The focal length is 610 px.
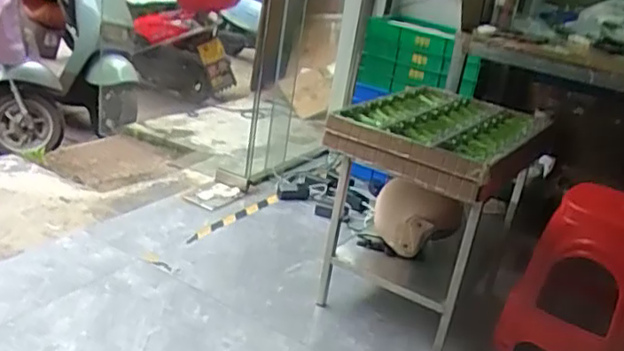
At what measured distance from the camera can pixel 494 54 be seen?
191.7 cm

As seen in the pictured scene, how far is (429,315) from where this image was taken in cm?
162.4

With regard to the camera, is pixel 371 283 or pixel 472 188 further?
pixel 371 283

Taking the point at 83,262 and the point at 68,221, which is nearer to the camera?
the point at 83,262

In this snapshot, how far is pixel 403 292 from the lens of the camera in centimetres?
165.7

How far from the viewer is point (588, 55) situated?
6.745 feet

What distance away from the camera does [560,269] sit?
1.619 metres

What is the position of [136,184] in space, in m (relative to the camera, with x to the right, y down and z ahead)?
(-0.722, 0.038, 2.517)

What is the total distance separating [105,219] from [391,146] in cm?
115.7

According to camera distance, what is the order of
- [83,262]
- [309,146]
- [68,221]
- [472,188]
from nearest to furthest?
[472,188] < [83,262] < [68,221] < [309,146]

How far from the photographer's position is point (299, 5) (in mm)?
2679

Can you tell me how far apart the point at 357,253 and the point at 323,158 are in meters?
0.986

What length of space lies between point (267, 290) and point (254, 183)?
2.353ft

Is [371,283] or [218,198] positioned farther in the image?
[218,198]

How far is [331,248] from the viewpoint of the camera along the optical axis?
1.806 m

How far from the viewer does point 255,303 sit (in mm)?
1770

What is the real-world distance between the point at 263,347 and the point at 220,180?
39.29 inches

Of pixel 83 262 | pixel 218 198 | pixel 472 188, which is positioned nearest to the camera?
pixel 472 188

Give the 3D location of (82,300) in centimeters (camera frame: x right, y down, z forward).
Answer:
(-61.8, 33.8, 165.3)

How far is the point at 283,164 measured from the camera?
9.221 ft

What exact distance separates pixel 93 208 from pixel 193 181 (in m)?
0.449

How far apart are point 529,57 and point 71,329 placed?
5.064ft

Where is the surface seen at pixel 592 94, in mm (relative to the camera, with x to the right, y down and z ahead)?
(1102, -319, 2407)
